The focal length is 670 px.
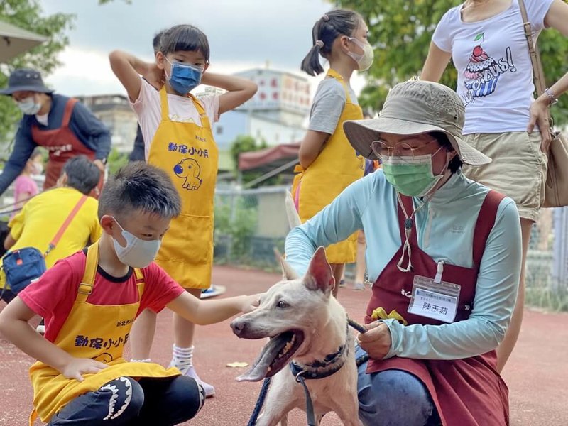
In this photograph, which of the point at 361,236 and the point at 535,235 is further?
the point at 535,235

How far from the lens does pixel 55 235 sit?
4.71 m

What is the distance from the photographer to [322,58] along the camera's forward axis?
13.7 feet

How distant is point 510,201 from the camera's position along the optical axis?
96.3 inches

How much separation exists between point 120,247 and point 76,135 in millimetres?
3419

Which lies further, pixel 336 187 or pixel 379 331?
pixel 336 187

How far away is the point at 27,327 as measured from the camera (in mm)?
2367

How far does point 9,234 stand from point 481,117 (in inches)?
143

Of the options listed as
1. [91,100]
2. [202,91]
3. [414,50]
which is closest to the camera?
[202,91]

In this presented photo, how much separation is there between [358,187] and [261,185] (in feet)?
67.4

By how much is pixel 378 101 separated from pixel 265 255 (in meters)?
3.56

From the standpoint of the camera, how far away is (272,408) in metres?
2.43

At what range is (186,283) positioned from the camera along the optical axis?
367 centimetres

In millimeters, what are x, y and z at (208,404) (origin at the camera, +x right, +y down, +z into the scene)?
(-417, 1054, 3668)

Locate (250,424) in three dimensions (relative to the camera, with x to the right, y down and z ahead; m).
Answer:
(-0.12, 0.78, 2.44)

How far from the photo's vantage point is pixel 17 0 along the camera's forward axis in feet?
49.3

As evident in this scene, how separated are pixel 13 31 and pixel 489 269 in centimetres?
720

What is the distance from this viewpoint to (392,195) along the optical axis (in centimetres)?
263

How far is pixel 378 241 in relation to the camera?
8.54 ft

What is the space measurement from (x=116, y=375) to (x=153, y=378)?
0.20 m

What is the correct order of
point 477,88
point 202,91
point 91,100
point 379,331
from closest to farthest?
point 379,331, point 477,88, point 202,91, point 91,100

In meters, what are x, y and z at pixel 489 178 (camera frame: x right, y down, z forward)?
(1.04, -0.17, 3.38)

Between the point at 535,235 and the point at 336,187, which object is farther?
the point at 535,235
